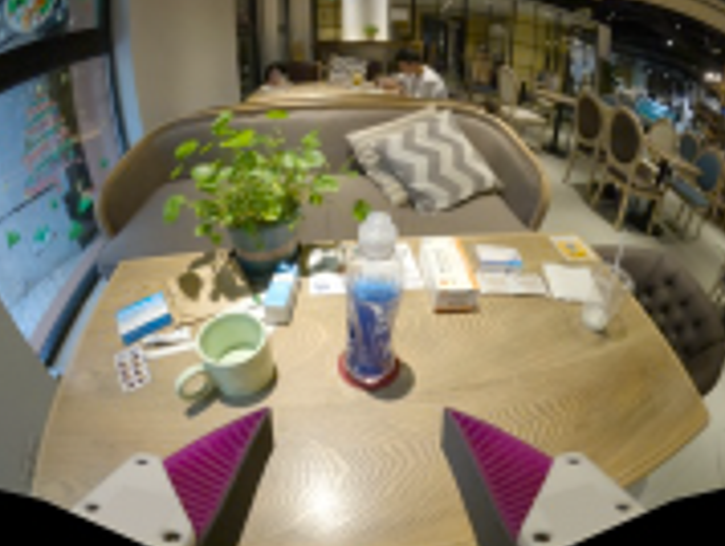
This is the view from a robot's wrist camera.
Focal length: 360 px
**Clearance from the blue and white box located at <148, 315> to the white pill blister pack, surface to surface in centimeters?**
1.5

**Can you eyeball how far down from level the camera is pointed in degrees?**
39

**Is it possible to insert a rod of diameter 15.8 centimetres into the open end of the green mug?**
Nope.

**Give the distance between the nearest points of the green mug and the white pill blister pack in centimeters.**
5.4

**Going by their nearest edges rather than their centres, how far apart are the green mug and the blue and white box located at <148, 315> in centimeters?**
12.0

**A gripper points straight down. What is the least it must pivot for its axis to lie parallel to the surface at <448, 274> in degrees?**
90

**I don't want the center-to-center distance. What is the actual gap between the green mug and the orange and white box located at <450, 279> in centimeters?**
27.6

